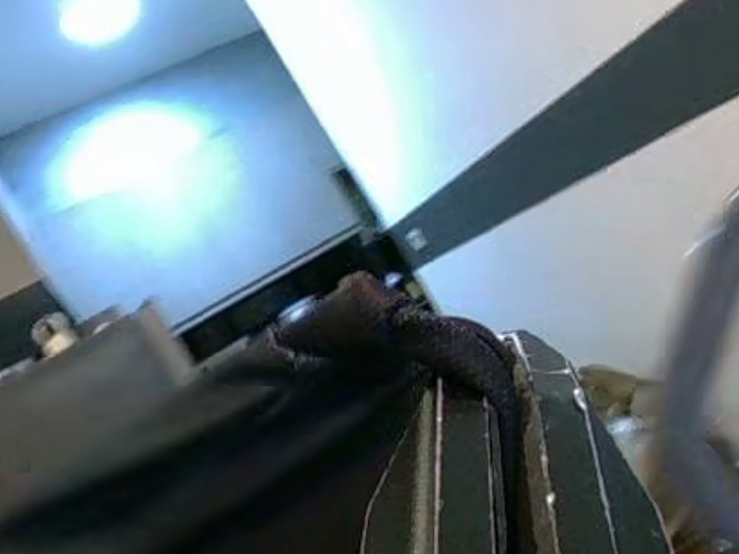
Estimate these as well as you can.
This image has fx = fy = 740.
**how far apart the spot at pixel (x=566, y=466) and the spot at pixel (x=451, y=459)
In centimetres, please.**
1.2

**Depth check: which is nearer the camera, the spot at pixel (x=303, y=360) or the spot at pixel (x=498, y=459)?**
spot at pixel (x=498, y=459)

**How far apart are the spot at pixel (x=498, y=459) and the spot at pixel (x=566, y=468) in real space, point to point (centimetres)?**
0.8

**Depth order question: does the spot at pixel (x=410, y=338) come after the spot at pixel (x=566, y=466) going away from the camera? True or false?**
True

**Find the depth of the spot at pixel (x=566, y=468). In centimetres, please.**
7.2

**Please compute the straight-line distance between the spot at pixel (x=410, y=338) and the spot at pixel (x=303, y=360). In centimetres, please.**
3.4

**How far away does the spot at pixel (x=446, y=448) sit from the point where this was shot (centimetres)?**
7.7

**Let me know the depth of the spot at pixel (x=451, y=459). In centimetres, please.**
7.6

